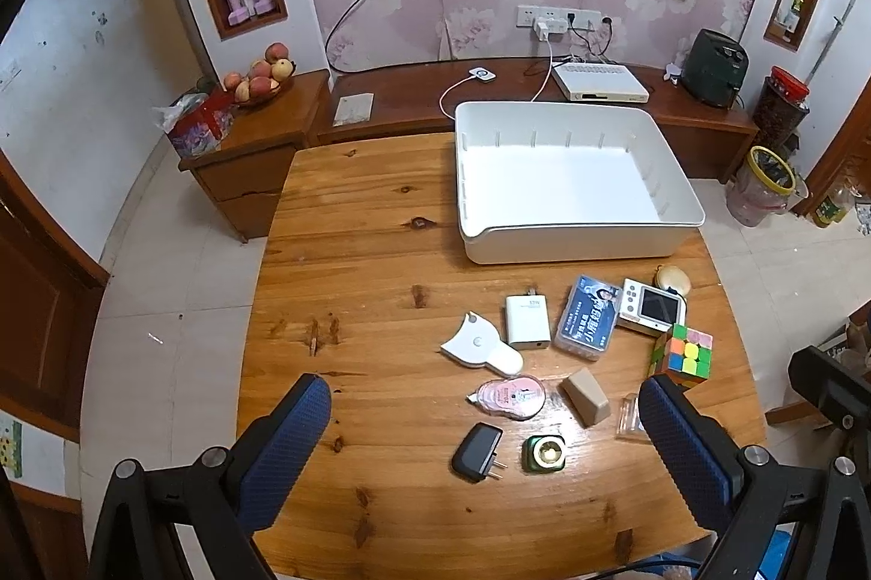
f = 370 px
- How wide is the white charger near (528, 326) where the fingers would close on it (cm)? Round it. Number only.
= 4
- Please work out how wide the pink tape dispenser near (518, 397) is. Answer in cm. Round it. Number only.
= 4
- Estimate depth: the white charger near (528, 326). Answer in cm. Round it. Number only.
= 39
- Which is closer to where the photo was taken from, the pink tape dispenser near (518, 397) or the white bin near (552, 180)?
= pink tape dispenser
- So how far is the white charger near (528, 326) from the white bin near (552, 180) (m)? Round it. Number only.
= 0.25
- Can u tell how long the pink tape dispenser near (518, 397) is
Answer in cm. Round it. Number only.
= 7
